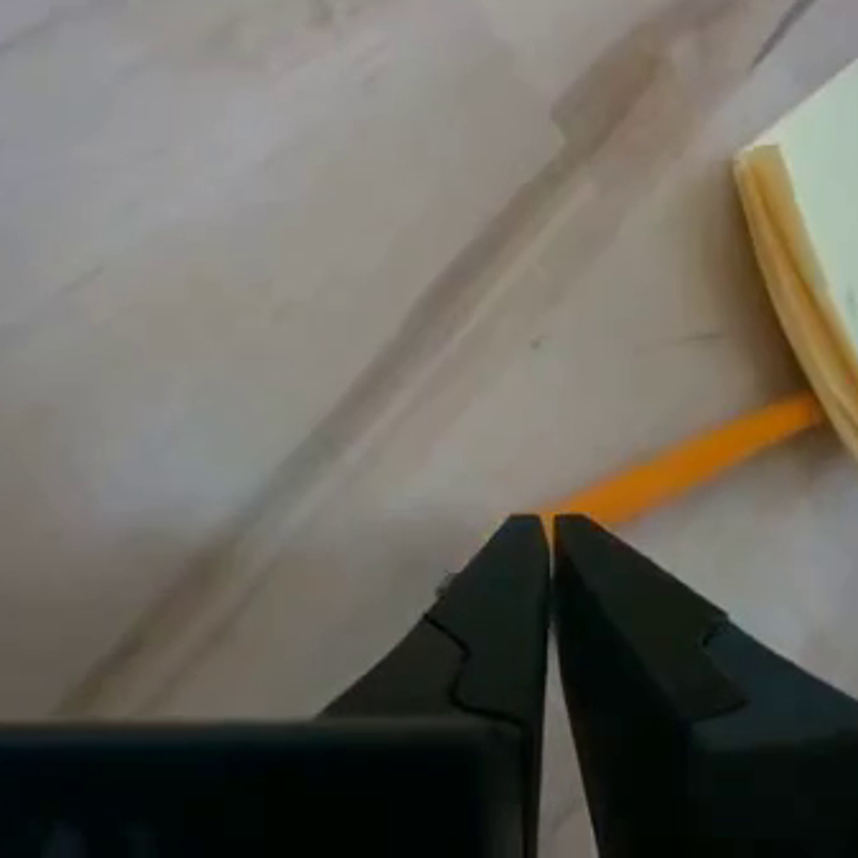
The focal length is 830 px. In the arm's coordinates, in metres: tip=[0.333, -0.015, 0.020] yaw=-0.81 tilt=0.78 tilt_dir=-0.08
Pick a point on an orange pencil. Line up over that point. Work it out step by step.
Orange pencil: pixel (686, 462)
Spot straight below the gripper: (502, 549)
Gap right in the picture ~ 0.035 m
Gap up in the picture ~ 0.014 m
Picture right, in the arm's axes = (cos(yaw), sin(yaw)) = (cos(-0.81), sin(-0.81)) = (0.689, -0.724)
Picture up, in the arm's axes = (-sin(yaw), cos(yaw)) = (0.724, 0.689)
Move = gap right * picture right + gap up * picture up = 0.035 * (0.689, -0.724) + 0.014 * (0.724, 0.689) = (0.034, -0.016) m
Target = tip + move = (0.333, -0.015) + (0.034, -0.016) = (0.367, -0.031) m
Distance to move = sqrt(0.034**2 + (-0.016)**2) = 0.038 m
Lined up before the move (within 0.02 m)? 0.038 >= 0.02, so no
